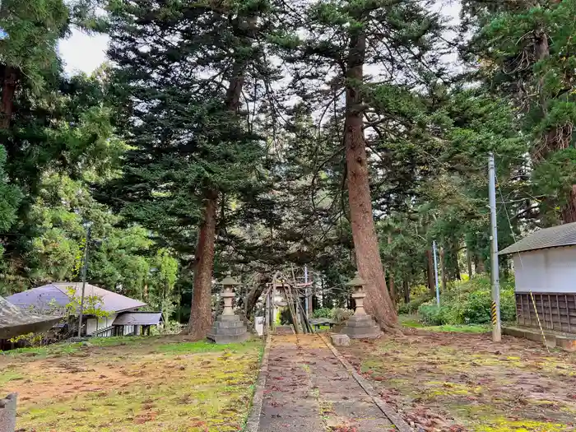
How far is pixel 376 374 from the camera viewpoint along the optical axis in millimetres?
7148

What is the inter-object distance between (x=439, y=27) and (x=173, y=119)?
766cm

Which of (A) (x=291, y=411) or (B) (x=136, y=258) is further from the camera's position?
(B) (x=136, y=258)

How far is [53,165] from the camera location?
11961 millimetres

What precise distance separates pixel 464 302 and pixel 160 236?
13.8 meters

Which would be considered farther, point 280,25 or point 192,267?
point 192,267

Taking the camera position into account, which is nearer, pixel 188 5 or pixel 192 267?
pixel 188 5

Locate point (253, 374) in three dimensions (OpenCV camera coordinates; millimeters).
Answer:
(-613, 2849, 7141)

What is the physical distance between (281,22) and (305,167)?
213 inches

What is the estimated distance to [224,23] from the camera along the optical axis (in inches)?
454

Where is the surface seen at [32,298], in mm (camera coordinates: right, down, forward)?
(-11324, 3647, 17641)

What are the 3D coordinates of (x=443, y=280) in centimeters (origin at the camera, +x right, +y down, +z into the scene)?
(1157, 479, 2969)

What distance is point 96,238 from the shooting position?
22.5 m

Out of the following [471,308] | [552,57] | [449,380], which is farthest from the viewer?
[471,308]

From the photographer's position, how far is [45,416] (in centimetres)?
490

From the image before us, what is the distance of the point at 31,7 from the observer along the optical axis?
7.12 metres

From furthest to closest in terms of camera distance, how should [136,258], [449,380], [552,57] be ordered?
[136,258] → [552,57] → [449,380]

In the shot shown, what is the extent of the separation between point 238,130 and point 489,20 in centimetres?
874

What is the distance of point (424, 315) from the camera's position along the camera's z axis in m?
21.7

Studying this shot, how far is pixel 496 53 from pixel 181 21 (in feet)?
30.0

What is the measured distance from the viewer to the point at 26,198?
11375 millimetres

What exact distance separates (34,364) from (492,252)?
12.2 metres

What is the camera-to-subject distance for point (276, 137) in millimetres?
15352
